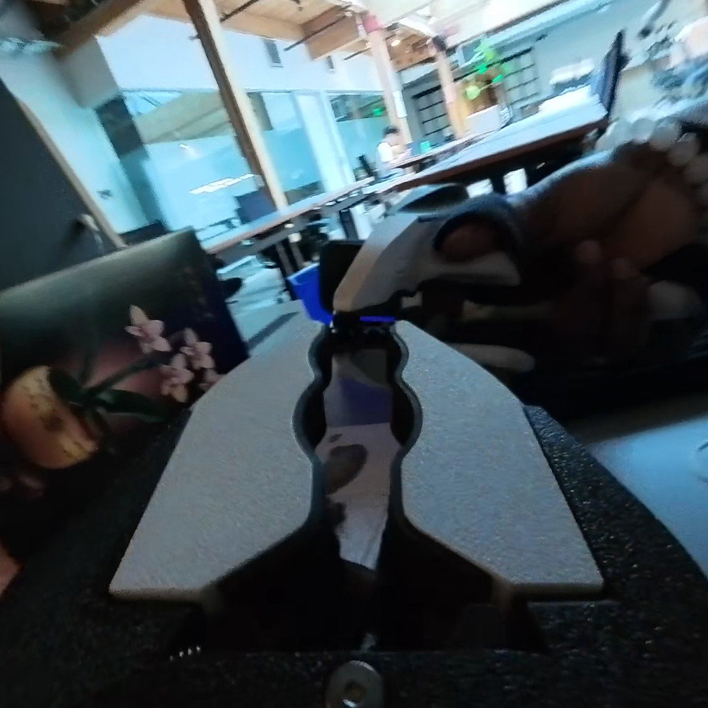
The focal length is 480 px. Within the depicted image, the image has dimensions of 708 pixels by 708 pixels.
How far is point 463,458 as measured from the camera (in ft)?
0.271

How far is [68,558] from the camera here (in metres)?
0.067

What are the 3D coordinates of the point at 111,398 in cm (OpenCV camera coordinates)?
(-16.2, 3.1, 32.1)

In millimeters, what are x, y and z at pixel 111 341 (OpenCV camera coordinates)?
(-164, -7, 327)

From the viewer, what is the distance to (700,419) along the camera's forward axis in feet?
0.874

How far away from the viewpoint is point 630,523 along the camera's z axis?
71 millimetres

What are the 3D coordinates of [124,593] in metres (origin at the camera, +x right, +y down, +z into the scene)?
(-0.030, 0.032, 0.063)

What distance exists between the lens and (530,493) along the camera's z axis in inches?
2.99

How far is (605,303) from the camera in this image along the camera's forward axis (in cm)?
20.7

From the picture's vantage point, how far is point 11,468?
0.868 feet

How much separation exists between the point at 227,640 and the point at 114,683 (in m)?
0.013

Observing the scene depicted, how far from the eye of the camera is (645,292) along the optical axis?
0.209m

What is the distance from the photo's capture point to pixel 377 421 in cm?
39.3
